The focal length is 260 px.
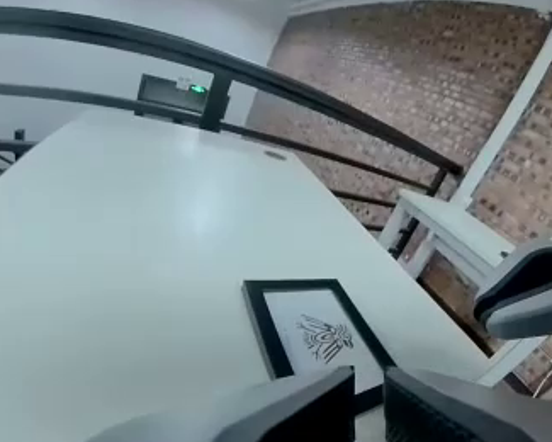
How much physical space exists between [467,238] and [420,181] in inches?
49.17

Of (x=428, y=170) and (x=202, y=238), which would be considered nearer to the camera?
(x=202, y=238)

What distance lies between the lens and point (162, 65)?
446.1 centimetres

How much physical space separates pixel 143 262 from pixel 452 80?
89.97 inches

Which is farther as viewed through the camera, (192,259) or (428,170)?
(428,170)

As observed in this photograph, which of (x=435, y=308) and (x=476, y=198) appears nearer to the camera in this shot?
(x=435, y=308)

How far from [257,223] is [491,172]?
167.2cm

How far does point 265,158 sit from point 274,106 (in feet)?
14.724

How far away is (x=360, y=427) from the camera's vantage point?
0.152 metres

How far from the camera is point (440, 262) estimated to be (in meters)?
1.550

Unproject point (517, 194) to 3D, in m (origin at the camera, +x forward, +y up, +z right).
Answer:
(1.089, 0.205, 1.423)

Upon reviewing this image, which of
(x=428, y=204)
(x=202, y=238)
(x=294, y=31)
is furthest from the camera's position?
(x=294, y=31)

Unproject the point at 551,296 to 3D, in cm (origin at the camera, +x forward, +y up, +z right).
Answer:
(8.7, -4.4, 15.7)

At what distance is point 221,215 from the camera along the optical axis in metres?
0.386

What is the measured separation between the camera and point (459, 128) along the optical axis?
1503mm

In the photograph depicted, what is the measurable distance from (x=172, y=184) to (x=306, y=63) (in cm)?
422.2

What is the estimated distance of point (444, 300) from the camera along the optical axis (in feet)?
4.906

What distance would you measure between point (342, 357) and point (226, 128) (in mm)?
892

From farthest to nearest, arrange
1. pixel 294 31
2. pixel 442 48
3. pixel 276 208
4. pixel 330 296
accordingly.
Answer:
pixel 294 31, pixel 442 48, pixel 276 208, pixel 330 296

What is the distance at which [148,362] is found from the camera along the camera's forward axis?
17.5 cm

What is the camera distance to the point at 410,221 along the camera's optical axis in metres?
1.583

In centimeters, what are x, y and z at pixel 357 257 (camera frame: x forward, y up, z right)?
(38.5, -5.7, 12.5)

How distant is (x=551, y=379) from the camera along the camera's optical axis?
723 millimetres
